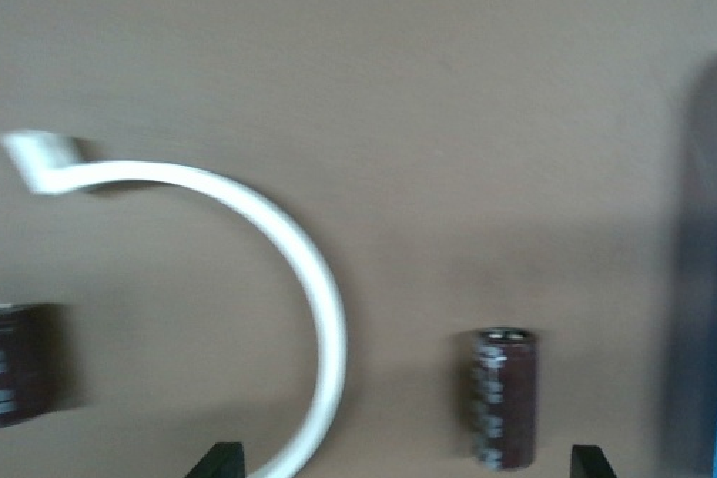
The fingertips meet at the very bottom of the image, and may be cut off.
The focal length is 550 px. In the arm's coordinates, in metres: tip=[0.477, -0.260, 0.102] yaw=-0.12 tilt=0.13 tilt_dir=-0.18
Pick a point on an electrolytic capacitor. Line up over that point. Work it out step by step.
Electrolytic capacitor: pixel (505, 398)
Spot straight below the gripper: (393, 373)
Error right in the image ≈ 0.049 m
Error up in the image ≈ -0.007 m
Image right, in the arm's axes = (cos(yaw), sin(yaw)) = (cos(-0.12), sin(-0.12)) = (0.993, -0.120)
Image up, in the arm's axes = (-sin(yaw), cos(yaw)) = (0.120, 0.993)
Move = error right · image right + error up · image up = 0.049 · (0.993, -0.120) + (-0.007) · (0.120, 0.993) = (0.048, -0.013) m
Goal = tip + move = (0.477, -0.260) + (0.048, -0.013) = (0.525, -0.273) m
Distance to move = √(0.048² + (-0.013)²) = 0.050 m
Lined up before the move (within 0.02 m)? 0.050 ≥ 0.02, so no
